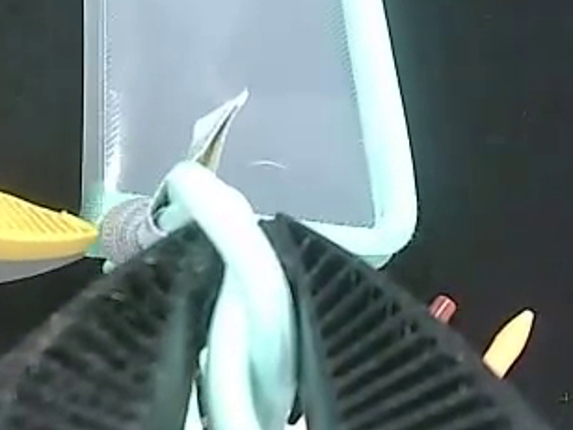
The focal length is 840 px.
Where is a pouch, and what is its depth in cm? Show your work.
Pixel: (229, 34)
Opposite edges: (84, 22), (385, 15)
Size in pixels = √((385 - 84)² + (22 - 15)²) = 301 px
True size ≈ 13.0 cm
Depth = focal length × true size / size in pixels = 840 × 13.0 / 301 = 36.3 cm
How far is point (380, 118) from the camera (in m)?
0.359
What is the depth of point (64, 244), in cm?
23.7
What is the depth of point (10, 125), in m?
0.315
